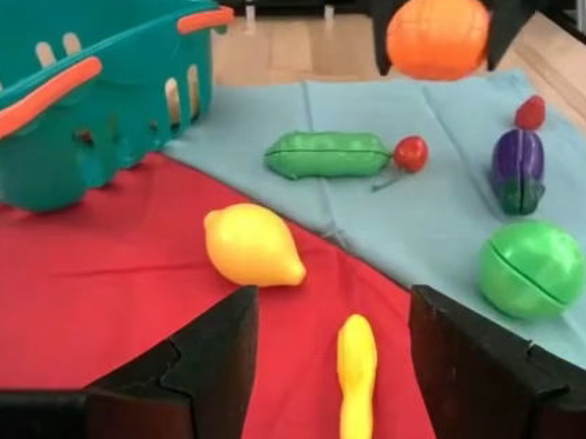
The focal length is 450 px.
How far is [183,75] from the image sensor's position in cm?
32.7

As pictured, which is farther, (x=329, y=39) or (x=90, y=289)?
(x=329, y=39)

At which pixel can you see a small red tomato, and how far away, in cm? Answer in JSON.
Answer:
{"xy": [411, 151], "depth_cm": 31.7}

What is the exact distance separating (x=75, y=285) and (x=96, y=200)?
0.078 meters

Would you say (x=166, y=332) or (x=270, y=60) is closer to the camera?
(x=166, y=332)

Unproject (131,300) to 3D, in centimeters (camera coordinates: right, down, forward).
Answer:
(-8.5, 4.3, 23.5)

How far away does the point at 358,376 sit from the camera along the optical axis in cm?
18.9

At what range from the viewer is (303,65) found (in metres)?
0.484

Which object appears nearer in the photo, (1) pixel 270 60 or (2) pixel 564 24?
(1) pixel 270 60

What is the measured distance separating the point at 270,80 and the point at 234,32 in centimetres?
15.5

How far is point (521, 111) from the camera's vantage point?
14.50 inches

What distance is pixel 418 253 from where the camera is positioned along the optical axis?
25.6 centimetres

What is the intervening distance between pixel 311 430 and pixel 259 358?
41 millimetres

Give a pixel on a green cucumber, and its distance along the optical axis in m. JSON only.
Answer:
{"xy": [331, 153], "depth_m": 0.308}

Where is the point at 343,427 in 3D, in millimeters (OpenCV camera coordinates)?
(20, 83, 176)

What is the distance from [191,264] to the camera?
255 millimetres

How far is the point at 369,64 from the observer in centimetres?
48.5

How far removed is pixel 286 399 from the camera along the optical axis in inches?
7.48

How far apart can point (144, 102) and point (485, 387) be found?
289 millimetres
